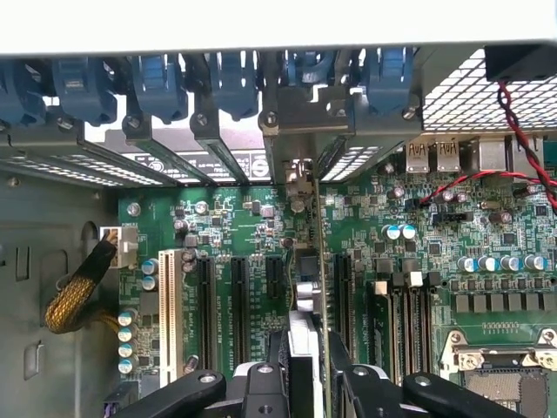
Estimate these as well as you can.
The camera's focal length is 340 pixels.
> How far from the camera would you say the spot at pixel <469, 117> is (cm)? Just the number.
15.5
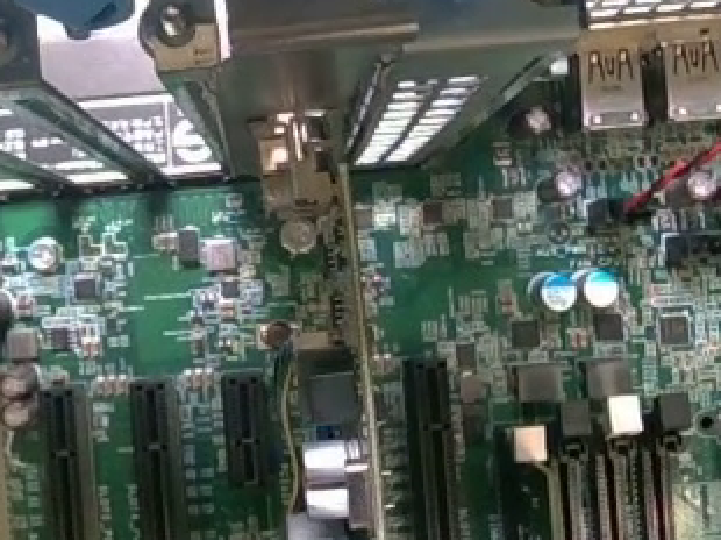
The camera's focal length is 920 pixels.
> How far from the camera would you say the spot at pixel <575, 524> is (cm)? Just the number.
20.8
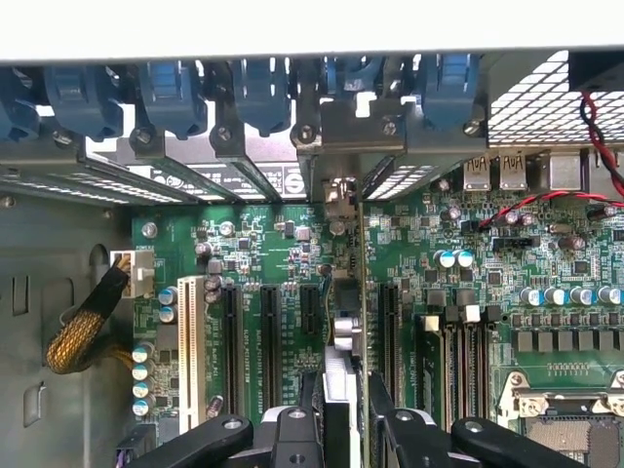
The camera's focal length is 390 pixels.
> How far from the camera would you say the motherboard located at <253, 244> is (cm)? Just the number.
20.6
